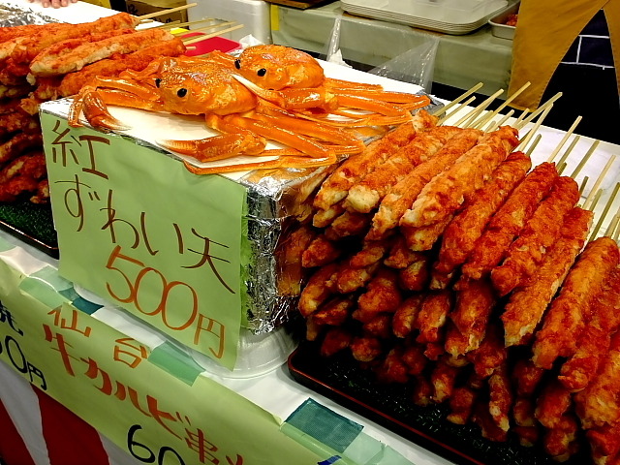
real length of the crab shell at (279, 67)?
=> The span of the crab shell at (279, 67) along its longest direction is 101 mm.
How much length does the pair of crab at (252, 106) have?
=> Taking its longest dimension, the pair of crab at (252, 106) measures about 387 mm.
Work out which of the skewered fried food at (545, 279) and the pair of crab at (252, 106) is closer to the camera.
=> Of the skewered fried food at (545, 279) and the pair of crab at (252, 106), the one in front from the camera's view is the skewered fried food.
